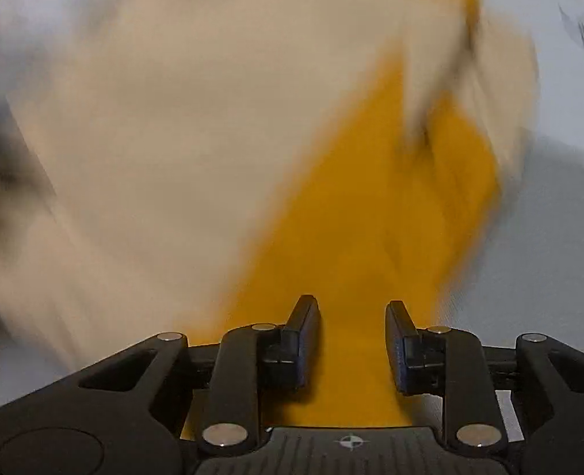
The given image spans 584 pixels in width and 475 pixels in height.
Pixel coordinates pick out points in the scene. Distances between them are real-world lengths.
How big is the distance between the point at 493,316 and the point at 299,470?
0.18 meters

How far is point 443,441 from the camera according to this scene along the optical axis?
5.7 centimetres

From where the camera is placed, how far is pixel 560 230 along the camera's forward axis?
0.705 ft

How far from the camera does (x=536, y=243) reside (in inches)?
8.38

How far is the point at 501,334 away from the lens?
191 mm

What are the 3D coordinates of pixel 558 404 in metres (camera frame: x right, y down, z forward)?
(0.043, 0.029, 0.057)

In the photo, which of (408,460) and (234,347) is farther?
(234,347)

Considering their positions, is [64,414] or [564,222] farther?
[564,222]

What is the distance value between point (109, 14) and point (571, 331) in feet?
1.13

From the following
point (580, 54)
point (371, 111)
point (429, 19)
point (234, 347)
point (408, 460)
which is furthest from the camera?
point (580, 54)

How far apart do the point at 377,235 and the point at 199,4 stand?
0.608ft

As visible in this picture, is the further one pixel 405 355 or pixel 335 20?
pixel 335 20

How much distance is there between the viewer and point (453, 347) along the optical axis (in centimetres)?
8.7

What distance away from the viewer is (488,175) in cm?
19.8

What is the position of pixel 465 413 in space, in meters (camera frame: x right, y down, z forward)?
(0.027, 0.029, 0.062)

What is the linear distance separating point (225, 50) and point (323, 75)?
56 mm

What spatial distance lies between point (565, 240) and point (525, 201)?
0.03m

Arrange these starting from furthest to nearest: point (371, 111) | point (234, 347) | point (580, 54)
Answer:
point (580, 54) → point (371, 111) → point (234, 347)

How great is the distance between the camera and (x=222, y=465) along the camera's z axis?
5.4 cm

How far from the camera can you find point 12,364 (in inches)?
8.25

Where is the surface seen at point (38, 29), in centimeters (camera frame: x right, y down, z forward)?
(-31.8, -24.0, 41.1)

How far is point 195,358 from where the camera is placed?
0.10 metres

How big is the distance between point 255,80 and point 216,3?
7.5 cm
